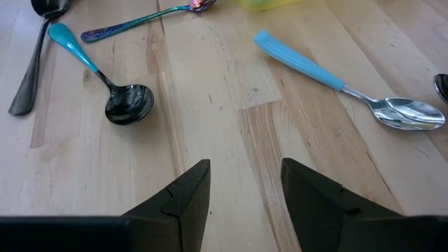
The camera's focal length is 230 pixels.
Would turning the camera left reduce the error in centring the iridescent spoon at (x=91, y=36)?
yes
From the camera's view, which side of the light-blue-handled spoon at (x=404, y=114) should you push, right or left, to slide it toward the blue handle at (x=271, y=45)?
right
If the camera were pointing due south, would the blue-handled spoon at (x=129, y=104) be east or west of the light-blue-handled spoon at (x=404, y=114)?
east
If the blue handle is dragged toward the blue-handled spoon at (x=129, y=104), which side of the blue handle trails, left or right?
right
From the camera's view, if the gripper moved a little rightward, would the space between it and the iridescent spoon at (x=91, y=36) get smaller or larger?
larger
